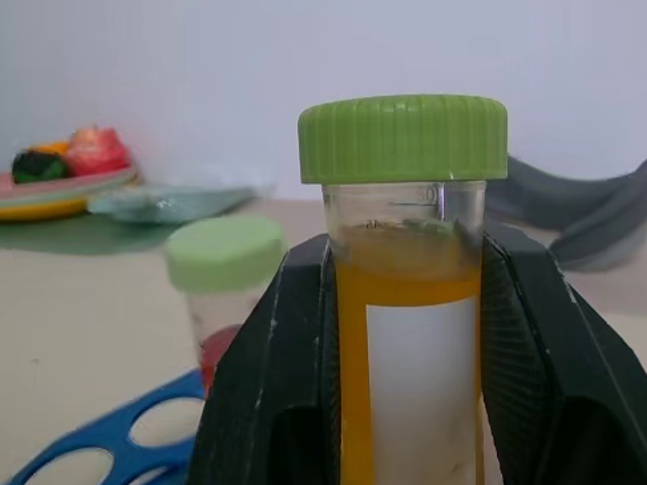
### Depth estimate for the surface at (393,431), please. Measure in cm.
The surface at (393,431) sits about 8.3cm away.

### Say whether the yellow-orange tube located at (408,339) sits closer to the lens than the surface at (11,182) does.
yes

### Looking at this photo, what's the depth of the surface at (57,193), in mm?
589mm, roughly.

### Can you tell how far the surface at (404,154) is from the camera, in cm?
Estimated at 7.0cm.

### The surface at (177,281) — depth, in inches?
The surface at (177,281) sits about 5.9in away.

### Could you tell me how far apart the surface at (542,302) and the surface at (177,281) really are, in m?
roughly 0.108m

